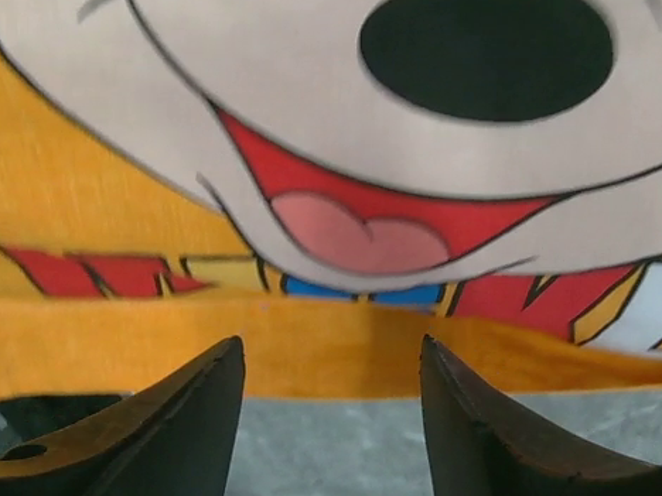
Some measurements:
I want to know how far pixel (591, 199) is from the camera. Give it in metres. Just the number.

0.171

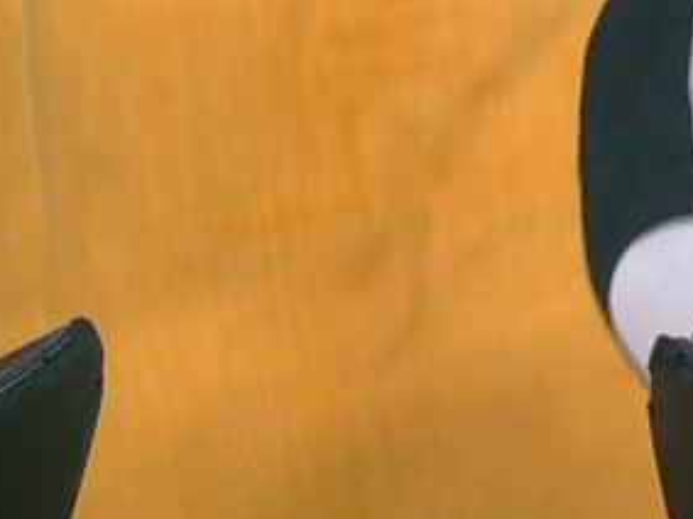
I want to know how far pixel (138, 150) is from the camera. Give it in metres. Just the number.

0.337

